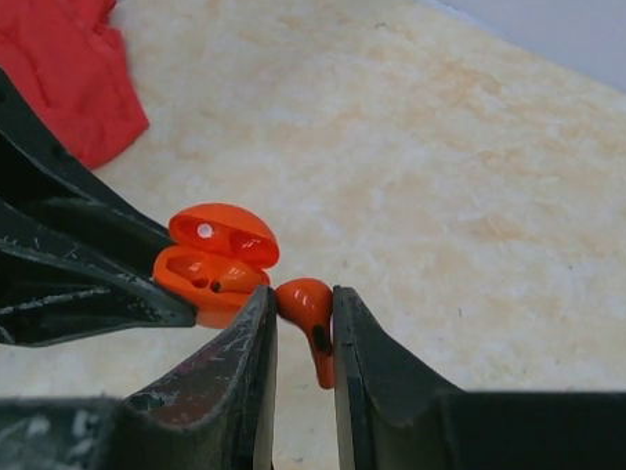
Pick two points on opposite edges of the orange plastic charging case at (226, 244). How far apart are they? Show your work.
Real span ≈ 4.4 cm
Edge pixels: (177, 294), (255, 216)
Span in the image = √((255 − 177)² + (294 − 216)²) = 110 px
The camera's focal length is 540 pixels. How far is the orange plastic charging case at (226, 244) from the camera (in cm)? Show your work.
Distance = focal length × real span ÷ span in the image = 540 × 4.4 ÷ 110 = 21.6 cm
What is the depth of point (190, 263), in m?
0.217
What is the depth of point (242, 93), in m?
0.605
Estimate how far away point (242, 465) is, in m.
0.063
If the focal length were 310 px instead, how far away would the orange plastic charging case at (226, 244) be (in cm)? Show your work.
Distance = focal length × real span ÷ span in the image = 310 × 4.4 ÷ 110 = 12.4 cm
